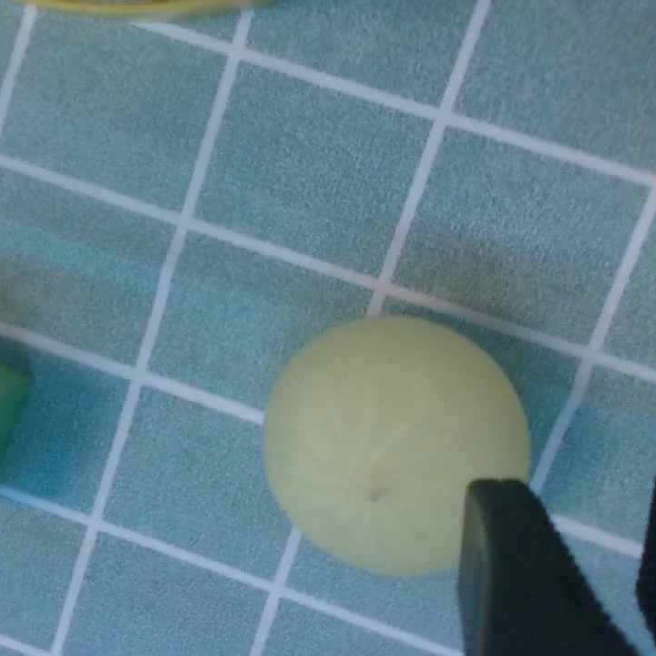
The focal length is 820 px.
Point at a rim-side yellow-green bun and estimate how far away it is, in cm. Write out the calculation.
Location: (395, 420)
Endpoints: (308, 539), (473, 343)
Size in pixels = sqrt((473 - 308)^2 + (539 - 343)^2) = 256 px
Physical size: about 5.1 cm
Depth = focal length * physical size / size in pixels = 820 * 5.1 / 256 = 16.3 cm
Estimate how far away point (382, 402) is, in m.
0.159
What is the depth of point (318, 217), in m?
0.186
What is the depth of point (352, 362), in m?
0.163
